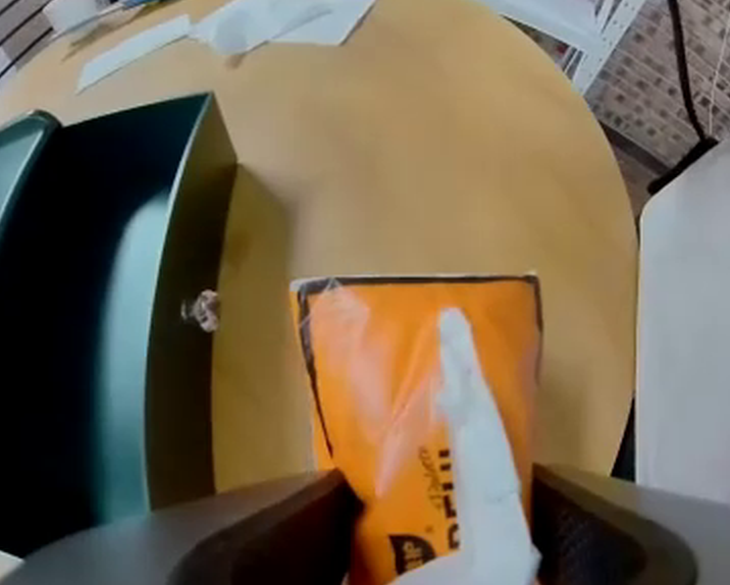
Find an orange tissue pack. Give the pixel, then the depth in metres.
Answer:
(408, 416), 0.066 metres

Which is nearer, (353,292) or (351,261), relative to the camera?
(353,292)

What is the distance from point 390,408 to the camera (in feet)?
0.23

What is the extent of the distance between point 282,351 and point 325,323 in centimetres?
11.9

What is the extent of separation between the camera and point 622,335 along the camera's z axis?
0.601 feet

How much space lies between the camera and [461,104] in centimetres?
26.7

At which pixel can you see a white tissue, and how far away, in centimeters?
(455, 559), 5.1 centimeters

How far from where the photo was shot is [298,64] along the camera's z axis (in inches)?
11.31

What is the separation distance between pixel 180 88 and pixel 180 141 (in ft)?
0.44

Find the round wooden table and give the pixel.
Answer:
[406, 151]

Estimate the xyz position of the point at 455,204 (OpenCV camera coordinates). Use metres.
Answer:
(0.067, -0.068, 0.224)

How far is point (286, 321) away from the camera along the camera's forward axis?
194 millimetres

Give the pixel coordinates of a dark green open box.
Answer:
(39, 335)

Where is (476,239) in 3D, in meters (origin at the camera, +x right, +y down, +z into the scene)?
(0.080, -0.040, 0.214)

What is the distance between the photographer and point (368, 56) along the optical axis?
29.4 cm

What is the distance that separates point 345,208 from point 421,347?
6.76 inches

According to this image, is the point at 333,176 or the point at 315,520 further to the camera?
the point at 333,176

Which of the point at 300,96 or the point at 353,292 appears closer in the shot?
the point at 353,292

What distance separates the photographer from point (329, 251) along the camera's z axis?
0.691 feet

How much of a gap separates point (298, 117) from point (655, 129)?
2.38 metres

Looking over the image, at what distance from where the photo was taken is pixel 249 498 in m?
0.06
